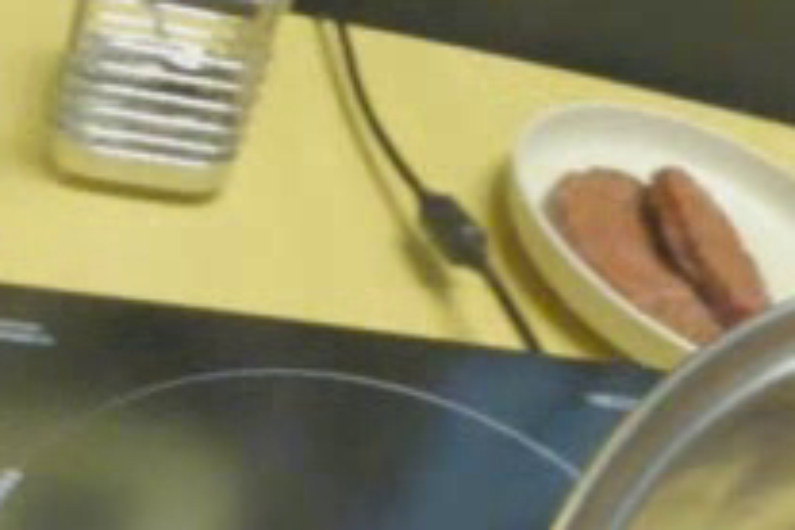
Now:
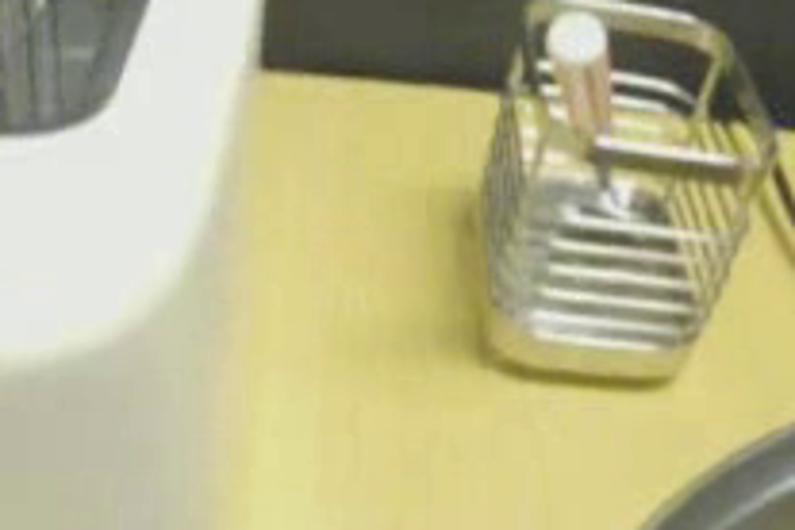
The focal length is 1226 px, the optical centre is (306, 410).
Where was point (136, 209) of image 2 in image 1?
out of view
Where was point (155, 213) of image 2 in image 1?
out of view
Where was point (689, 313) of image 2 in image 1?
[227, 141]
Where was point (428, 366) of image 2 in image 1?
[0, 176]
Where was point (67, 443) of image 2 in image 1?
out of view
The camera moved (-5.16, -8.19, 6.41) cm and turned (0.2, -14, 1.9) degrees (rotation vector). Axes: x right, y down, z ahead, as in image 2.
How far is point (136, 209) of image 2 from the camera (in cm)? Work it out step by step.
In image 1: out of view, so can't triangulate
Depth by eye ~ 20.5 cm
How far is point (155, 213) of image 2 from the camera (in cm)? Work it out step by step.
In image 1: out of view, so can't triangulate
Depth by eye ~ 20.5 cm
